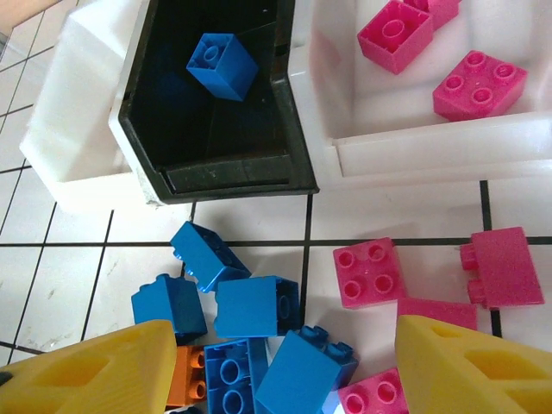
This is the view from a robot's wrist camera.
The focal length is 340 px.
### Checking: how far is the blue brick @ column 257, row 306 from the pink brick @ column 481, row 88 in centimetres? Round it.
16 cm.

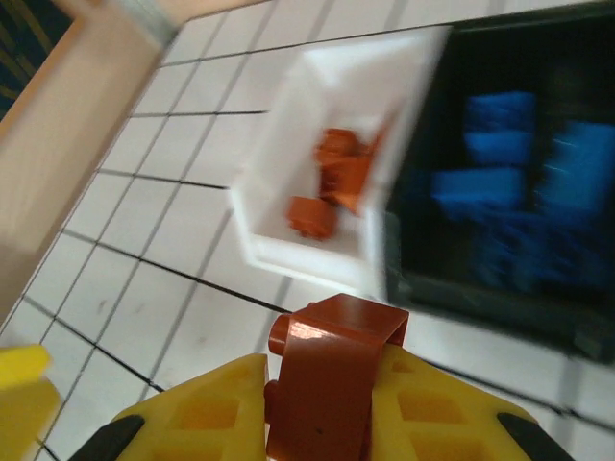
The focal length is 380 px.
### Checking: how far is the black bin @ column 553, row 55 from the blue lego brick @ column 464, row 192 in centimetres? Round it.
10 cm.

